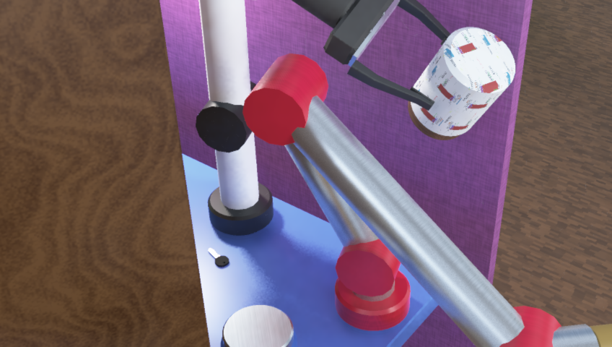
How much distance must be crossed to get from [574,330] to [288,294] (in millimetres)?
387

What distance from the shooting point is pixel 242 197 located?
1169mm

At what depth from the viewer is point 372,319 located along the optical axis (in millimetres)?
1016

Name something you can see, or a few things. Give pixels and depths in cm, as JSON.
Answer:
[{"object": "jar", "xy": [462, 82], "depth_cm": 91.5}]

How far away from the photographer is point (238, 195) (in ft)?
3.825

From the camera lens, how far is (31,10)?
1.886 ft

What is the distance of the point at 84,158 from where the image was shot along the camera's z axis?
2.153 ft

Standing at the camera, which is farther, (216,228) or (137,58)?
(216,228)

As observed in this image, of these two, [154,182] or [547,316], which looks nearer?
[154,182]

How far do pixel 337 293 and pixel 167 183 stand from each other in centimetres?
39.9

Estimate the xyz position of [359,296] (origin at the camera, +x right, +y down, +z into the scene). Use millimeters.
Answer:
(67, 152, 1029)

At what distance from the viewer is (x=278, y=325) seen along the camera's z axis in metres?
0.894

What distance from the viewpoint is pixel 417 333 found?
1.373 m

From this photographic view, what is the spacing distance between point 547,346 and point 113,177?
45.4 cm

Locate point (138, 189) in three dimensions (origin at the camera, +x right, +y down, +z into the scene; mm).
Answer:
(-141, 14, 695)

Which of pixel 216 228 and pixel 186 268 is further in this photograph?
pixel 216 228

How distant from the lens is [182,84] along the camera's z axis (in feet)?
4.737

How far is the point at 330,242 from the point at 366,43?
1.064 ft
